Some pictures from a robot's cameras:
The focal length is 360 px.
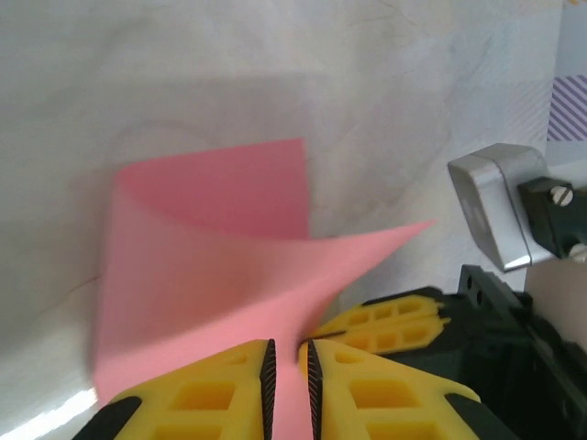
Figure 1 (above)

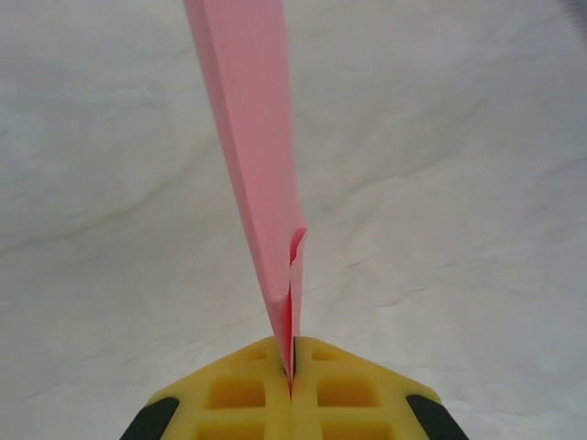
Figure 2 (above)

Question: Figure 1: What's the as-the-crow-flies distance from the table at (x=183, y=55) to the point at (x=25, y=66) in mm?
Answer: Close to 41 mm.

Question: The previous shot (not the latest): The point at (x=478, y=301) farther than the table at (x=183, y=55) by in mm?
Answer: It's 56 mm farther away.

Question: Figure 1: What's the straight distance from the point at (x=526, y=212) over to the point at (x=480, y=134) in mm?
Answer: Best guess: 202 mm.

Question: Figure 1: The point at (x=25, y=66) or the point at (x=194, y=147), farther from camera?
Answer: The farther one is the point at (x=194, y=147).

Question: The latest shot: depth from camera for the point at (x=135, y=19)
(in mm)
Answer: Close to 406 mm.

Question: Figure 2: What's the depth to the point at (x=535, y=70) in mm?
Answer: Approximately 506 mm.

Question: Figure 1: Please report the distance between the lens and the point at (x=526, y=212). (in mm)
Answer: Estimated at 120 mm.

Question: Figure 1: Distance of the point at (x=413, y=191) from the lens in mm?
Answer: 223 mm or so.

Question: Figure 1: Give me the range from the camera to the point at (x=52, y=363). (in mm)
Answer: 94 mm or so.

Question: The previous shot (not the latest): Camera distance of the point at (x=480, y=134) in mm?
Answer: Close to 293 mm.

